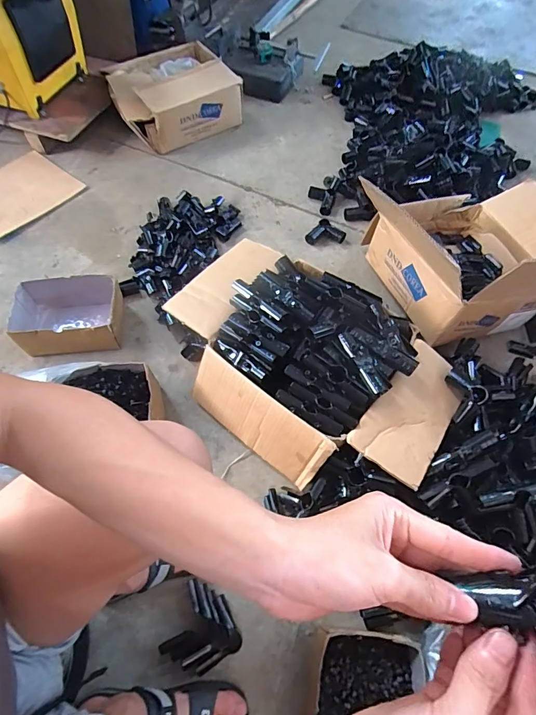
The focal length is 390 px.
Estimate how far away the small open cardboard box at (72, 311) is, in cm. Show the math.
Opposite edges: (8, 319), (123, 308)
Real size ≈ 25.8 cm
Size in the image = √((123 − 8)² + (319 − 308)²) = 116 px
Depth = focal length × real size ÷ size in the image = 390 × 25.8 ÷ 116 = 86.7 cm
